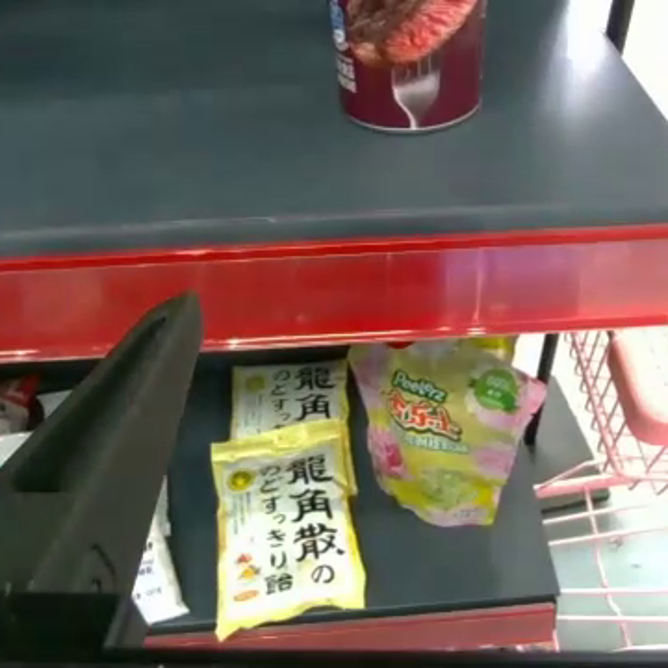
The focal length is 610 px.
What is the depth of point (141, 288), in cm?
22.5
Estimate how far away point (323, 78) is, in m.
0.300
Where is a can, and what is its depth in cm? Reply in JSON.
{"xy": [409, 43], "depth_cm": 23.7}
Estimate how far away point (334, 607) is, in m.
0.446
